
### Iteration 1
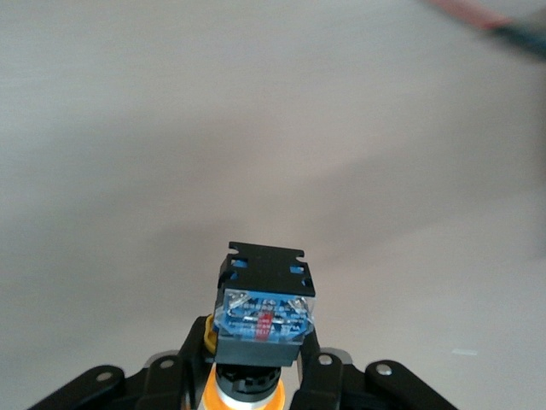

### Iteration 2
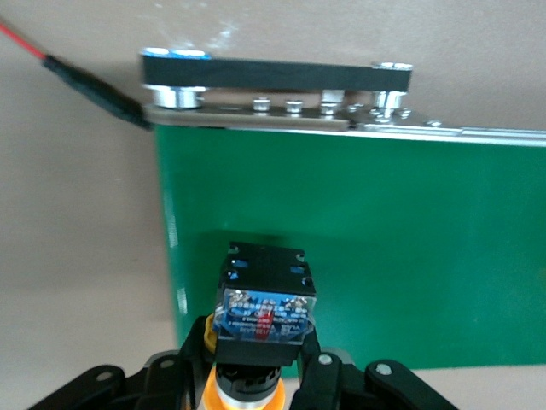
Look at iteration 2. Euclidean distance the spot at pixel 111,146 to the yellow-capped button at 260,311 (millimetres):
141
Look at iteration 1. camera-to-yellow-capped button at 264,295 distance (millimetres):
121
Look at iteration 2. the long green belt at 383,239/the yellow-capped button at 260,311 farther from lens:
long green belt
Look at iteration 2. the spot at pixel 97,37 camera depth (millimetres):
173
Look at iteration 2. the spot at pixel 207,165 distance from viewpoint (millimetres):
141
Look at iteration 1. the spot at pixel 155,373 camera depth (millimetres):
110
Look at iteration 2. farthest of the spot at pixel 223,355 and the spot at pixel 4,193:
spot at pixel 4,193
